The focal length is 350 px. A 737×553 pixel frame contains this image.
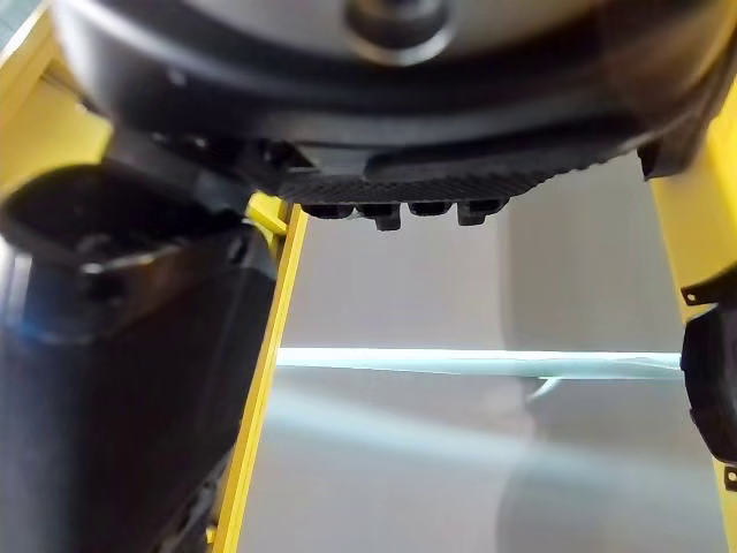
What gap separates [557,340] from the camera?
663 mm

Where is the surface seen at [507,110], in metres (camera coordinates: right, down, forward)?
(0.020, -0.026, 0.052)

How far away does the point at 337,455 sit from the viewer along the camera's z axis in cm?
69.3

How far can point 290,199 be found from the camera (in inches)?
3.29

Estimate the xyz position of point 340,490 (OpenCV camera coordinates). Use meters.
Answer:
(-0.069, 0.397, 0.676)

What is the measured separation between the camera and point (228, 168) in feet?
0.22

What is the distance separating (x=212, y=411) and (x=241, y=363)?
0.035 feet

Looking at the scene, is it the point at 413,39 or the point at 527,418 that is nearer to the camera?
the point at 413,39

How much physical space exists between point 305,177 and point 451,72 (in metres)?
0.03

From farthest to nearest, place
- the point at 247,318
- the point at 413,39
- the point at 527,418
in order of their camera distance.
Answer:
the point at 527,418 → the point at 247,318 → the point at 413,39

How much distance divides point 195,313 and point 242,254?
15mm

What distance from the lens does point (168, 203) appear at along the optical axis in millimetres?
60

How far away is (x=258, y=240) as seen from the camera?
0.241 ft

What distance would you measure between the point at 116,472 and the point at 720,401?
34.3 centimetres

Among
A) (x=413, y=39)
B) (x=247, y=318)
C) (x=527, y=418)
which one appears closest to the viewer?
(x=413, y=39)

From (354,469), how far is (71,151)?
2.144 feet

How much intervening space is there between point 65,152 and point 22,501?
27.6 centimetres

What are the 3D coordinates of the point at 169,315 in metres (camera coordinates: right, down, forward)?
(-0.032, 0.005, 0.055)

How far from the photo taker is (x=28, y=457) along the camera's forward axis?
0.05m

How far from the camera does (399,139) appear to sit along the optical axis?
57 millimetres

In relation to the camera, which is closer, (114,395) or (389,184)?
(114,395)

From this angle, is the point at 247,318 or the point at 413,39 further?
the point at 247,318

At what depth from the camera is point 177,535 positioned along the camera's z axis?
0.07 metres
